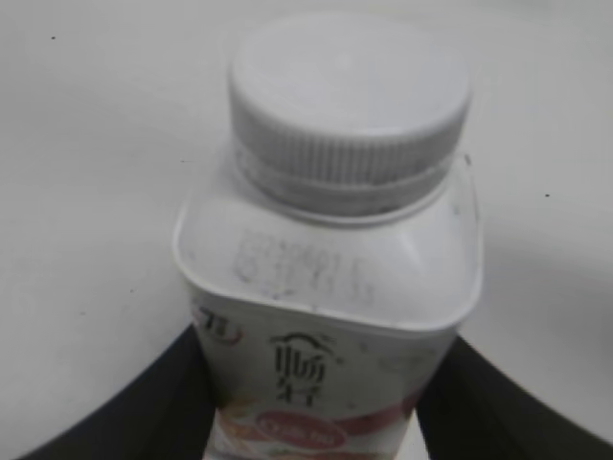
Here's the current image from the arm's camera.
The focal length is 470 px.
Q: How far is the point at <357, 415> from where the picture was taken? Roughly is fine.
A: About 0.09 metres
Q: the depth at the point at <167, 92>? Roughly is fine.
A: About 0.27 metres
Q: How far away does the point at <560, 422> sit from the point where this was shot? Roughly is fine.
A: About 0.07 metres
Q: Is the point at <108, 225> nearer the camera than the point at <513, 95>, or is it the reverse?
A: The point at <108, 225>
